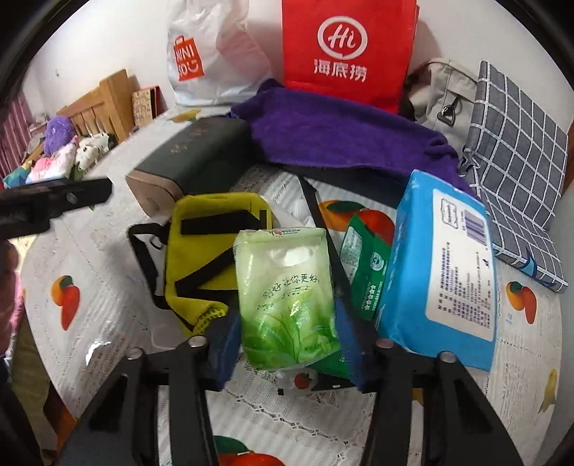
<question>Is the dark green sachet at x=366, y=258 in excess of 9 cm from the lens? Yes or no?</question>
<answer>Yes.</answer>
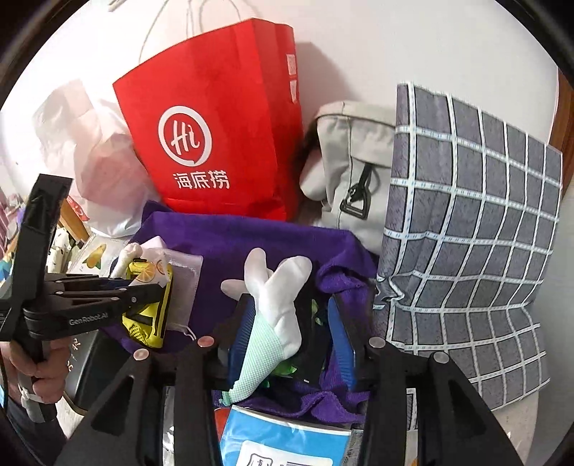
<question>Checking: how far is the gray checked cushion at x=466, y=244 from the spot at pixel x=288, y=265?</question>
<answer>17.0 cm.</answer>
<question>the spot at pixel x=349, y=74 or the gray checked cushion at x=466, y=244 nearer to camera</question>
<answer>The gray checked cushion at x=466, y=244.</answer>
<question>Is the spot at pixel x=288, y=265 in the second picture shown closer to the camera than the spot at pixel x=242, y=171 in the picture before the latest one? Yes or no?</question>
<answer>Yes.</answer>
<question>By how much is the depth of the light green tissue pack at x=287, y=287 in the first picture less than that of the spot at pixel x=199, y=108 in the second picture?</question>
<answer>9.0 cm.</answer>
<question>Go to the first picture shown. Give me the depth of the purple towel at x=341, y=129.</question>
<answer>31.1 cm.</answer>
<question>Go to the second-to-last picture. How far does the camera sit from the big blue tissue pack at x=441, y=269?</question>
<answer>11.4 cm.</answer>
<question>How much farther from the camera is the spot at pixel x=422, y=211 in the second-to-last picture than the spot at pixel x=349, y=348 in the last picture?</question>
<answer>6.6 cm.</answer>
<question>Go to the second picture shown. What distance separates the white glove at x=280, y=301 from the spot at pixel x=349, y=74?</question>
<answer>29.4 cm.</answer>
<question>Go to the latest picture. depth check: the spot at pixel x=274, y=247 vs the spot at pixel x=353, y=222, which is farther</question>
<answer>The spot at pixel x=274, y=247.</answer>
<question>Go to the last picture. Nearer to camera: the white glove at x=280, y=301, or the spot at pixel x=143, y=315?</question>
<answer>The white glove at x=280, y=301.</answer>
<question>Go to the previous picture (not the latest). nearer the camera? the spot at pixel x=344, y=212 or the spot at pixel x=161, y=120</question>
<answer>The spot at pixel x=344, y=212.</answer>
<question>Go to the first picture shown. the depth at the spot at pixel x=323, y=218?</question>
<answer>21.0 cm.</answer>
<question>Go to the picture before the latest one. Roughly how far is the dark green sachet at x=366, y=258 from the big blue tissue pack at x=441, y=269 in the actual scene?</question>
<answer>6.5 cm.</answer>
